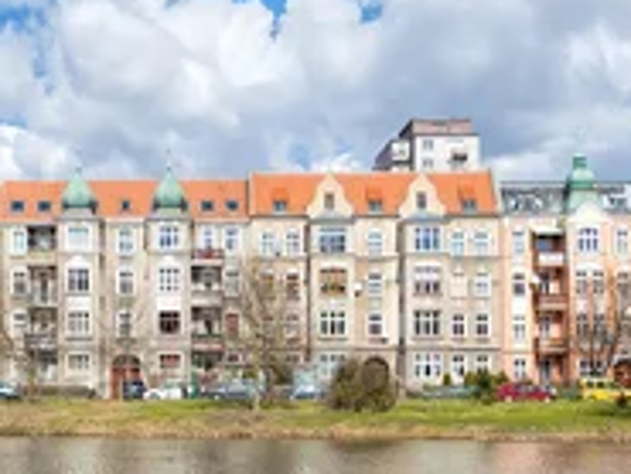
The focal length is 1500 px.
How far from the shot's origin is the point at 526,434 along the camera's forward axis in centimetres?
7015

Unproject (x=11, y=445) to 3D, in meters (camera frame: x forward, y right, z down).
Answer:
(67.46, -13.71, 9.38)

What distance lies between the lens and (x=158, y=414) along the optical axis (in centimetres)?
7620

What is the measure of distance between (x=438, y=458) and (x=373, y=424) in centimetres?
1266

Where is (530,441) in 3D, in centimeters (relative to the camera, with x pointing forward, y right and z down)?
(6909, 950, 910)

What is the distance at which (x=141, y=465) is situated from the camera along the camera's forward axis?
56981 millimetres

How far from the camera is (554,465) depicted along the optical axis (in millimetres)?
57581

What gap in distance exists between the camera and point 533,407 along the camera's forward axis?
77226mm

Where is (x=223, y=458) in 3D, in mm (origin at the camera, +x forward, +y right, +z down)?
(60119, -3707, 8768)

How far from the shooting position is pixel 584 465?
57.8 m

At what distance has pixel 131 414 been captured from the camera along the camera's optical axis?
76202mm

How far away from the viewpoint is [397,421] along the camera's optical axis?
241 ft

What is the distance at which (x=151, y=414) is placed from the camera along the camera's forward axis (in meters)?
76.2

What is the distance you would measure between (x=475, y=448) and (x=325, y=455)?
7580mm
